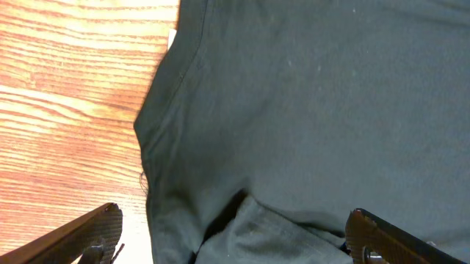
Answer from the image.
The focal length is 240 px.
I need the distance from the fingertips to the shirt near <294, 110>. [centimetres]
Roughly 15 cm.
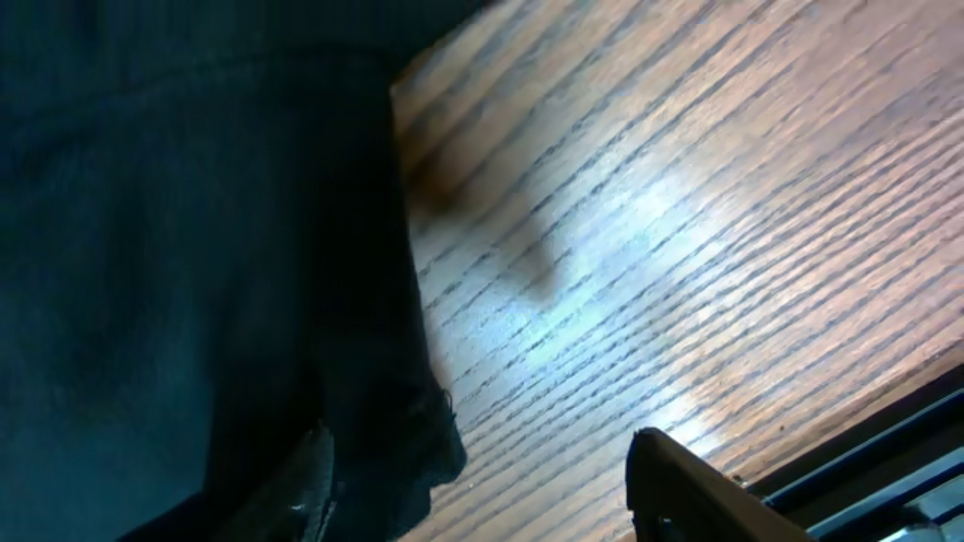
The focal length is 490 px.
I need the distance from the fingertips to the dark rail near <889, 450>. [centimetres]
Roughly 14 cm.
